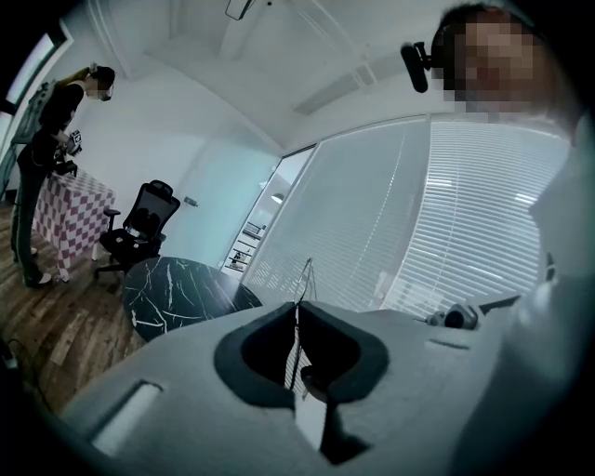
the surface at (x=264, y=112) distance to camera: 194cm.
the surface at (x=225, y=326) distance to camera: 6cm.
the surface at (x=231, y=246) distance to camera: 220cm.
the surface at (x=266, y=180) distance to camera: 229cm.
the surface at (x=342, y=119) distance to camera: 132cm.
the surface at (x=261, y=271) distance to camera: 125cm.
